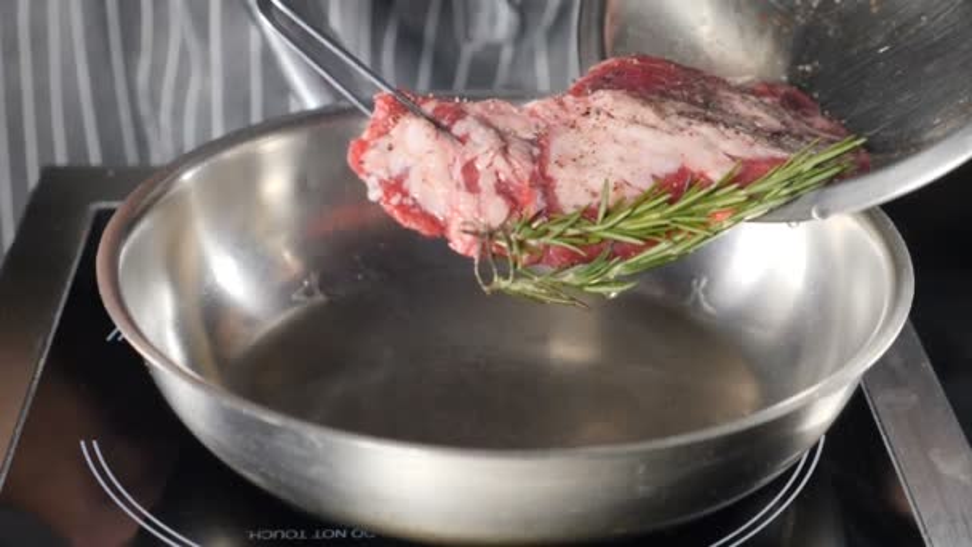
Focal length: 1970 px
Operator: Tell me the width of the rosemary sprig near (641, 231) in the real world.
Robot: Approx. 3.2 cm.
